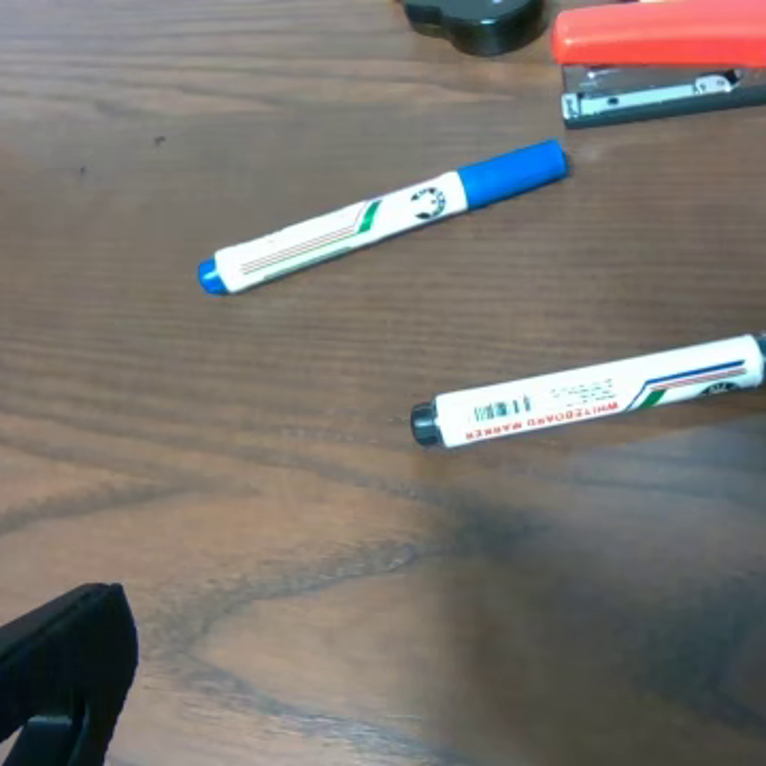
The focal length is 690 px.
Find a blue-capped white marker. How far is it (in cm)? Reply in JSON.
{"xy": [494, 179], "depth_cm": 24.7}
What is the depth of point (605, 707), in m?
0.169
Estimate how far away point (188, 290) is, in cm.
26.4
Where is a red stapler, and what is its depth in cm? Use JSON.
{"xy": [675, 56], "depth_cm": 24.2}
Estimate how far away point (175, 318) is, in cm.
25.8
